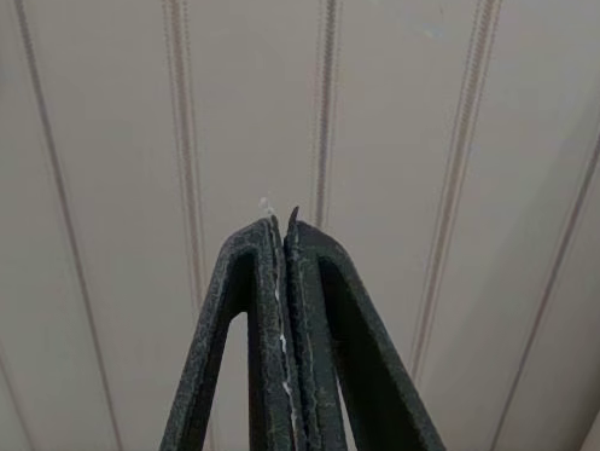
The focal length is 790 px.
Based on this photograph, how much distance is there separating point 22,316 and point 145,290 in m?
0.148

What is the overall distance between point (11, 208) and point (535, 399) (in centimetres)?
68.3

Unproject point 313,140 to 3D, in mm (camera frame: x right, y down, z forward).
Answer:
(9, -75, 731)

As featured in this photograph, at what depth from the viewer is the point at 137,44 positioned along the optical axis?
652 millimetres

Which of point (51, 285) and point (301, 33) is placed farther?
point (51, 285)

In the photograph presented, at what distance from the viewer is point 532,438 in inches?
42.50

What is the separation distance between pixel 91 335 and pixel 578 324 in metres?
0.560

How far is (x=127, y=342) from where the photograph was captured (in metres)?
0.898

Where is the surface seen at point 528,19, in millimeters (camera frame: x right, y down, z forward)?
(182, -165, 675)

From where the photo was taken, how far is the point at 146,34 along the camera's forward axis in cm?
64.6

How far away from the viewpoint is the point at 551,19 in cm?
67.7

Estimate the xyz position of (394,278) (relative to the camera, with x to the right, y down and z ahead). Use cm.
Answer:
(9.7, 5.9, 85.8)

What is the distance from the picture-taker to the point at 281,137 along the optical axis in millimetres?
726

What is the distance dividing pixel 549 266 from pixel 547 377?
19.5 centimetres

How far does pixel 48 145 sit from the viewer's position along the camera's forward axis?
707 millimetres

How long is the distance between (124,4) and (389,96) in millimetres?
240

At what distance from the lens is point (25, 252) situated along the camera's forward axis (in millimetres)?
789

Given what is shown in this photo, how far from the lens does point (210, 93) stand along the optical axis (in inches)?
27.10

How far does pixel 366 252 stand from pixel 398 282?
0.206 feet
